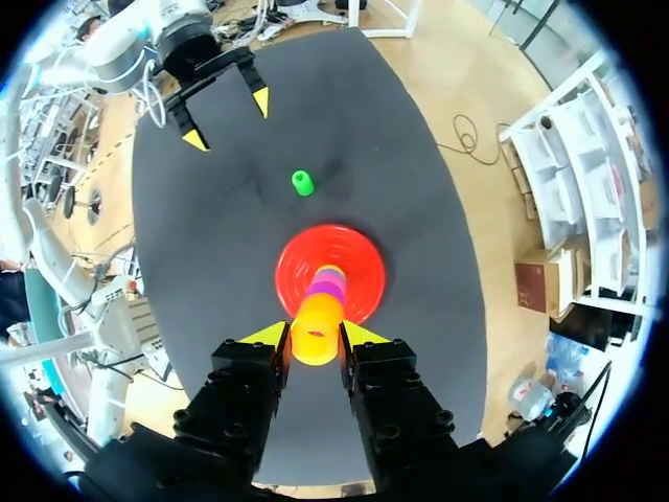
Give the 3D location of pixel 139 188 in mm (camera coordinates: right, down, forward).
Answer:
(-453, -139, 396)

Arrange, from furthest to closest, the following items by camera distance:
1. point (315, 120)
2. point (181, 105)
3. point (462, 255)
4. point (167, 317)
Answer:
1. point (167, 317)
2. point (315, 120)
3. point (462, 255)
4. point (181, 105)

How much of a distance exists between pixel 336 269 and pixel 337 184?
0.453ft

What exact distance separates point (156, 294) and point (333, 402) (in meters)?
0.442

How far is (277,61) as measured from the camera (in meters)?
0.362

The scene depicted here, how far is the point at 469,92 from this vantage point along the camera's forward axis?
1.035 meters

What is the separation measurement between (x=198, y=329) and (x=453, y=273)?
1.618 feet

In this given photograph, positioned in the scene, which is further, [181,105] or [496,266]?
[496,266]

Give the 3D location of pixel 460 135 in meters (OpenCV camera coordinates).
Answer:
(0.855, -0.677, 1.052)

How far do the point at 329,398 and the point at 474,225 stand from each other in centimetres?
117.1

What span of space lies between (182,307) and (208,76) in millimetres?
420

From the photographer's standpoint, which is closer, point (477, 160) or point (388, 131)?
point (388, 131)

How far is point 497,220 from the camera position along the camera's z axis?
102.8cm

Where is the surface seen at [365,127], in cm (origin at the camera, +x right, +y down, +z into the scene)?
(7.5, -20.6, 34.5)

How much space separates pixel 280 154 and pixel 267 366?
0.354m

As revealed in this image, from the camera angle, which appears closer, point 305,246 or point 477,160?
point 305,246

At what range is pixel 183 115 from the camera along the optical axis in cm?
20.8

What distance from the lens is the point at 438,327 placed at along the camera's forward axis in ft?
1.077

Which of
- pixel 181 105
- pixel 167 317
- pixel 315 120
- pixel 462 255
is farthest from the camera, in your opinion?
pixel 167 317

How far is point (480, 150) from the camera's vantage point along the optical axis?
1038 mm

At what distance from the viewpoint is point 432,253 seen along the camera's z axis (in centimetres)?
33.2

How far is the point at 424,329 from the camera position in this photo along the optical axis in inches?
13.03

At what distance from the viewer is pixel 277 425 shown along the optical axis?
0.357 meters
